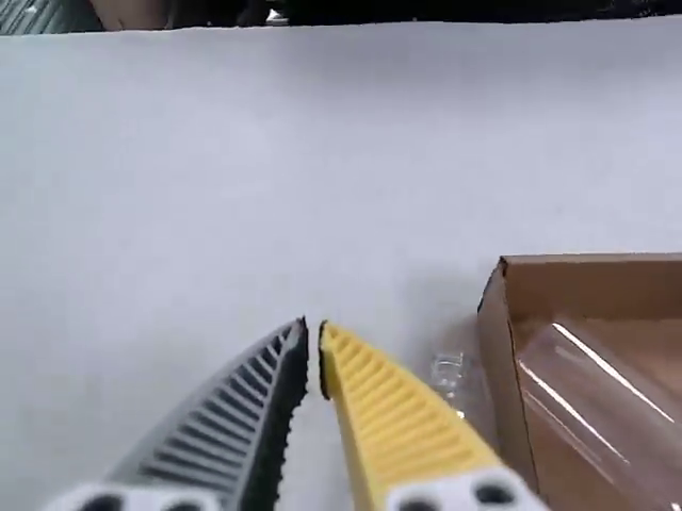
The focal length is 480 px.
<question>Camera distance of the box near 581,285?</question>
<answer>~21.6 cm</answer>
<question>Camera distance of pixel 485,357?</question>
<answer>~22.0 cm</answer>
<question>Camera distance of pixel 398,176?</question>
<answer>~29.3 cm</answer>
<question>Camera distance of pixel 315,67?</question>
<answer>~35.3 cm</answer>
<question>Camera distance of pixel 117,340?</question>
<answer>~23.4 cm</answer>
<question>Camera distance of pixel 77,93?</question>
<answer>~34.1 cm</answer>
